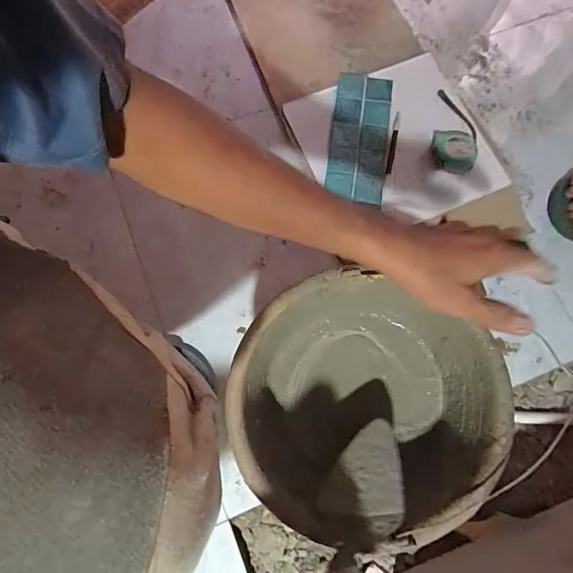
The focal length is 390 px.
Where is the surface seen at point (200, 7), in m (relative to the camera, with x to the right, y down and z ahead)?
(-0.169, -0.551, 0.773)

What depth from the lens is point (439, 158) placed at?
664 mm

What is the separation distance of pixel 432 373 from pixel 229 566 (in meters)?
0.381

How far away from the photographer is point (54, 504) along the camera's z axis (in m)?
0.134

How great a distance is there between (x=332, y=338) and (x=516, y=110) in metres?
0.600

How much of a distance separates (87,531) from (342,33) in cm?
90.1

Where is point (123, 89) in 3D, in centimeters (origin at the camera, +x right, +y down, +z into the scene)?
(-11.7, -14.1, 28.0)

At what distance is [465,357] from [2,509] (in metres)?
0.441

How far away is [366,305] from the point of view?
1.703 feet

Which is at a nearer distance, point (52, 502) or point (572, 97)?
point (52, 502)

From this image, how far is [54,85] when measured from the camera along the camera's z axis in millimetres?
226

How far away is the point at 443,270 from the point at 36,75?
297mm

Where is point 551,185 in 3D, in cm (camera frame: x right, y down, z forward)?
(47.0, -17.9, 69.1)

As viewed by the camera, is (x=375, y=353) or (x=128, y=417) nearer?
(x=128, y=417)

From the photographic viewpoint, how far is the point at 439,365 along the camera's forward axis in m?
0.502

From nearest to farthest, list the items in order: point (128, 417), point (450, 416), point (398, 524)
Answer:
point (128, 417) < point (398, 524) < point (450, 416)

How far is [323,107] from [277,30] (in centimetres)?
20.2

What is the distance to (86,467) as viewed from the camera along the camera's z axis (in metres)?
0.143

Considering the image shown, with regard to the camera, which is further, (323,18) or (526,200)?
(323,18)

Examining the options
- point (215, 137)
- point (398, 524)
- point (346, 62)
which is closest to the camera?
point (215, 137)

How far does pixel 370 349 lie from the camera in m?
0.513

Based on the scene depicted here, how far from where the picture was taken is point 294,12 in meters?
0.788

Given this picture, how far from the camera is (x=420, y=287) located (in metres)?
0.313
